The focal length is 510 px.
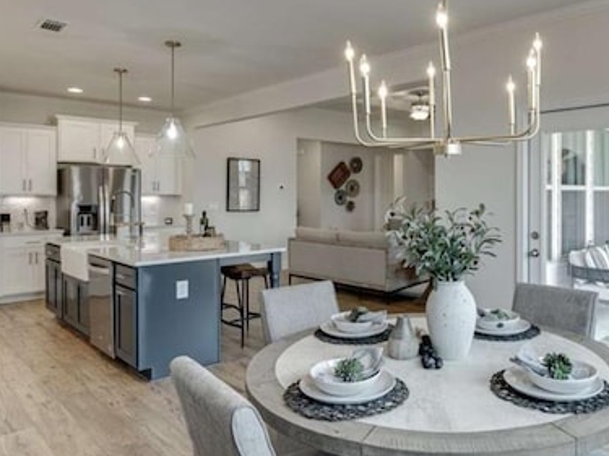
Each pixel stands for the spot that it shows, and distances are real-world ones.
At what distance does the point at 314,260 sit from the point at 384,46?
342cm

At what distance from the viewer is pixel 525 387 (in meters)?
1.51

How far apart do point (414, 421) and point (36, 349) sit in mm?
4388

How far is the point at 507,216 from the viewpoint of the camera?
3.79 meters

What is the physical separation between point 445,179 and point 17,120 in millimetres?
5916

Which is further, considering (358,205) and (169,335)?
(358,205)

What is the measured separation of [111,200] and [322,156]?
13.1ft

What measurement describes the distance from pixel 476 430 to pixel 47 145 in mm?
7058

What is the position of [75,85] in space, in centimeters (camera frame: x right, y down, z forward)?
(-272, -175, 660)

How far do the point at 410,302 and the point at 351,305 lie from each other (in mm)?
746

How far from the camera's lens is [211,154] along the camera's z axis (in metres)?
8.38

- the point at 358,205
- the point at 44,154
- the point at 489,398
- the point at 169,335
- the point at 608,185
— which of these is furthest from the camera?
the point at 358,205

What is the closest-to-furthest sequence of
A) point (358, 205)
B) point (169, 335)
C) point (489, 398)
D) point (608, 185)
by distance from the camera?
point (489, 398)
point (608, 185)
point (169, 335)
point (358, 205)

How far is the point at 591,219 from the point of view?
11.1 ft

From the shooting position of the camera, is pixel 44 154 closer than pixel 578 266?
No

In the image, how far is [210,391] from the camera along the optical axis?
1349mm

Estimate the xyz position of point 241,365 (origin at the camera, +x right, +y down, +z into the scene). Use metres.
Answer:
(-0.47, 1.09, 4.28)

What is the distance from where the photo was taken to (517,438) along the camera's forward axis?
1277 millimetres

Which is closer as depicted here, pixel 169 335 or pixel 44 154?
pixel 169 335

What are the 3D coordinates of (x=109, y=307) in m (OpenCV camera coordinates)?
(-1.49, 0.61, 4.34)

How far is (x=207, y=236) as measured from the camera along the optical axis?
15.5 feet

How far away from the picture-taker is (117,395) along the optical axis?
3.78 metres

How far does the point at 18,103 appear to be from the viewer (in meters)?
7.31
